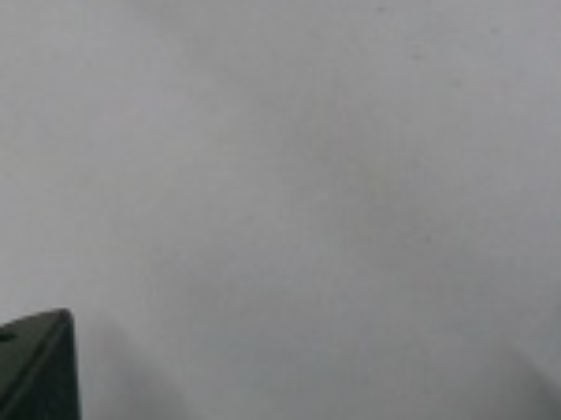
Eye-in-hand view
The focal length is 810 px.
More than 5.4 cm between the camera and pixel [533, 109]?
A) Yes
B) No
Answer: A
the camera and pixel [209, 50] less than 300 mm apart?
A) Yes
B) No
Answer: A
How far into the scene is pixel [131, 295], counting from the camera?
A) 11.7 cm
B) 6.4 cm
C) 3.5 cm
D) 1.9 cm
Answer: A
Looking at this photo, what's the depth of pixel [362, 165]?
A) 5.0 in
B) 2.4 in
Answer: A
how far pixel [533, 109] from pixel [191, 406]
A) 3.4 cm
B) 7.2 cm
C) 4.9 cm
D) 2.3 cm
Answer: B
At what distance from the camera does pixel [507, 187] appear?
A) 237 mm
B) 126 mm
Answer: B
